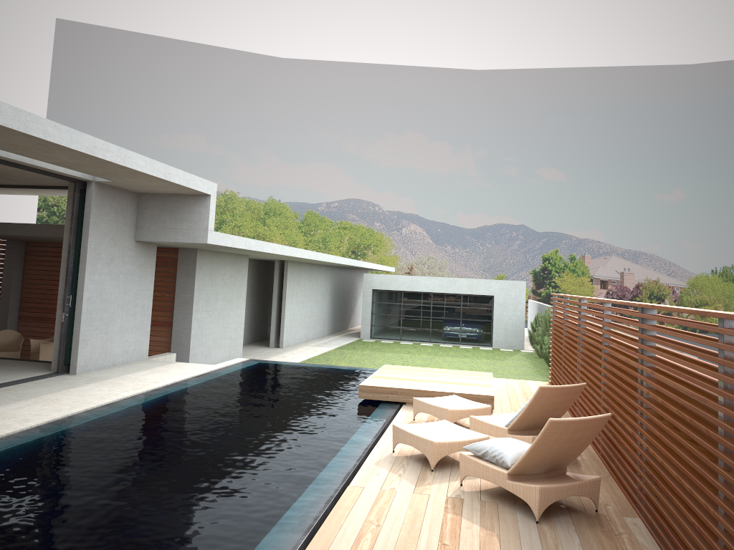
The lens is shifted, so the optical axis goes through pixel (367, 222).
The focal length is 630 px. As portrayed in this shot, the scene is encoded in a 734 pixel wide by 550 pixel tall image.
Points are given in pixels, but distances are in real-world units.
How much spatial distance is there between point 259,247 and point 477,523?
10.5 m

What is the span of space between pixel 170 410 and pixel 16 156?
425cm

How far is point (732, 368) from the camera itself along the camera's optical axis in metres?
3.37

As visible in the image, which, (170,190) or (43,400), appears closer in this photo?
(43,400)

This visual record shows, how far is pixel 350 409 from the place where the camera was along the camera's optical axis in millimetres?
8879

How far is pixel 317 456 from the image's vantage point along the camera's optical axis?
649cm

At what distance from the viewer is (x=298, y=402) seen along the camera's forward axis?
9.21m

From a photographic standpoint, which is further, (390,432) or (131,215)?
(131,215)

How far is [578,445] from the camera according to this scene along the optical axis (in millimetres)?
5271

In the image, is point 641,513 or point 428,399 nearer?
point 641,513

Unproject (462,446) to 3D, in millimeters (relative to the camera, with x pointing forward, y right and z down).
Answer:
(6316, 954, 2242)

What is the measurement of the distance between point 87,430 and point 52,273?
32.7 feet

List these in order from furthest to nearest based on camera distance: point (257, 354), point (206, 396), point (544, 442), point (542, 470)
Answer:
1. point (257, 354)
2. point (206, 396)
3. point (542, 470)
4. point (544, 442)

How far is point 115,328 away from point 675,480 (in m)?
9.89

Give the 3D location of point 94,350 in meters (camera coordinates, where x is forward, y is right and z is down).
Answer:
(11.03, -4.74, 2.24)

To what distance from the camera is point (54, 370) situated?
1062 cm

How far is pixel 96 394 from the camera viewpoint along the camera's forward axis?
900 centimetres

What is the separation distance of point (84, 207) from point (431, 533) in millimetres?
8521

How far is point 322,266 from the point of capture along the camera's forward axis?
86.1ft

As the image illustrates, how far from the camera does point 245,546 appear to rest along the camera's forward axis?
4.27 meters

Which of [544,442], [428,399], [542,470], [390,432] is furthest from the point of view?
[428,399]

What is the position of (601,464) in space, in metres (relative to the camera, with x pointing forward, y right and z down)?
(6.71, 2.49, 2.57)

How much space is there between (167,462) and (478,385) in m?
5.43
